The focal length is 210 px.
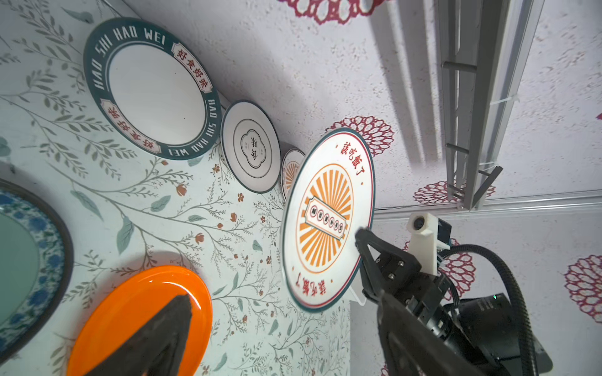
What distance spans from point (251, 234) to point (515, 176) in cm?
70.3

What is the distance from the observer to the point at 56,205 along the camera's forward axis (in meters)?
0.208

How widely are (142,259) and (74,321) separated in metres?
0.075

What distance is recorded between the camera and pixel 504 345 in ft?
0.744

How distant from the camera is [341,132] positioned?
0.205 meters

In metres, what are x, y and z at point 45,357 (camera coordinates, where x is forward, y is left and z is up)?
(0.190, 0.216, -0.147)

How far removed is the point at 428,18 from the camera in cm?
28.0

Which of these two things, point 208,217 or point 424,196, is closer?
point 208,217

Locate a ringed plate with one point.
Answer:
(251, 146)

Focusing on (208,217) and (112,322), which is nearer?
(112,322)

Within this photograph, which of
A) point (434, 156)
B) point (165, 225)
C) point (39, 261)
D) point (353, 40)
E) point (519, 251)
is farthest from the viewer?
point (519, 251)

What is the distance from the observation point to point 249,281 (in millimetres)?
395

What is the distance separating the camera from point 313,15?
29.4 centimetres

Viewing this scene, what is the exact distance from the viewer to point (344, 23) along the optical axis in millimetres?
298

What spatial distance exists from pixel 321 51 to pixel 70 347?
462 millimetres

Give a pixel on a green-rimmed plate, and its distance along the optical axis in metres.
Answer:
(156, 91), 0.301 metres

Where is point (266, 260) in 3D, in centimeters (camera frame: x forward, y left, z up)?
(43.9, 3.5, -14.4)

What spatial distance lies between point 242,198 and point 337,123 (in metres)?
0.265

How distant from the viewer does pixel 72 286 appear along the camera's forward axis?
0.210 metres
